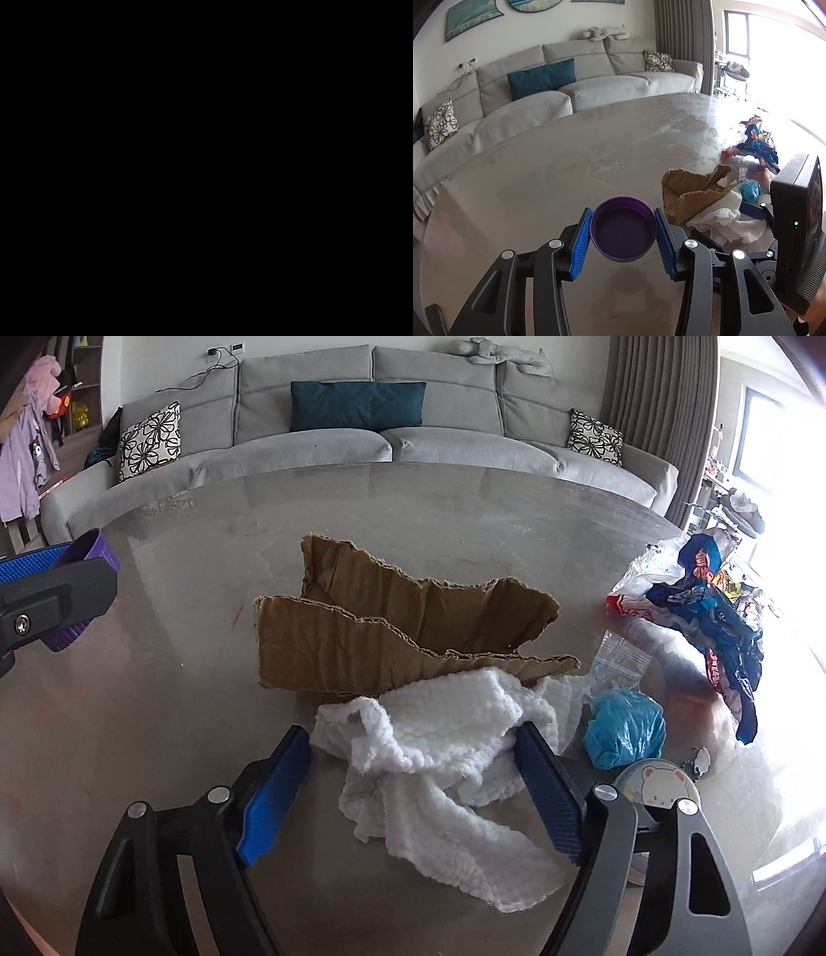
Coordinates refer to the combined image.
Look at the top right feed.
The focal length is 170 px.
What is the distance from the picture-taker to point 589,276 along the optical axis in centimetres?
15.2

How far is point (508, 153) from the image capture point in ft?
1.272

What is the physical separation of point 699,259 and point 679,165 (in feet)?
0.822

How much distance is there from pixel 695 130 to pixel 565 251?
0.434m

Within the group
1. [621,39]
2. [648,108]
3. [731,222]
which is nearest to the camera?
[731,222]

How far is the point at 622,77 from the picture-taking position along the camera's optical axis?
1.375 meters

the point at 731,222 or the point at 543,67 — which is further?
the point at 543,67

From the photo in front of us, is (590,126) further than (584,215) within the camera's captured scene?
Yes

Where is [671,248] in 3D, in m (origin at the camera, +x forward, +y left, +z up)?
(0.074, -0.026, -0.041)

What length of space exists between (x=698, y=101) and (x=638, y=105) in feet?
0.980

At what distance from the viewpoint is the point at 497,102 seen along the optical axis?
112.8 centimetres

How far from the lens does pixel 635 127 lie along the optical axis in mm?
429

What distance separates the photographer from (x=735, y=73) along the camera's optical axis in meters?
2.191

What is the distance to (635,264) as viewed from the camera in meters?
0.162

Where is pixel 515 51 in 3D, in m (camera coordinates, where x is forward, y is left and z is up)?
(1.192, 1.130, 1.278)

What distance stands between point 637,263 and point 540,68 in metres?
1.602

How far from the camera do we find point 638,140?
37.4 cm
